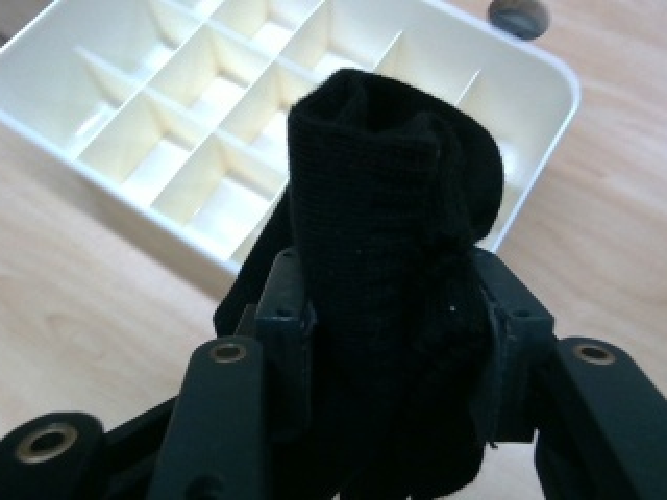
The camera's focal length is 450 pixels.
The point at <88, 288> and the point at <586, 365>: which of them is farther from the lens? Reply in plain English.
=> In terms of distance to the camera, between the point at <88, 288> and the point at <586, 365> the larger belongs to the point at <88, 288>.
How much distance separates the camera from the point at <401, 303>? Reply in plain English.
=> In camera coordinates, the point at <401, 303> has a depth of 77 mm.
i need the depth for the point at <394, 292>
Reply in plain English.
=> The distance from the camera to the point at <394, 292> is 76 mm.
In this picture, how far from the camera is the point at <157, 298>? Reply in plain English.
=> The distance between the lens and the point at <157, 298> is 291 mm.
how far away is the point at <180, 215> from the camera in this shot
Reply in plain English.
=> The distance between the lens and the point at <180, 215> is 290 mm.
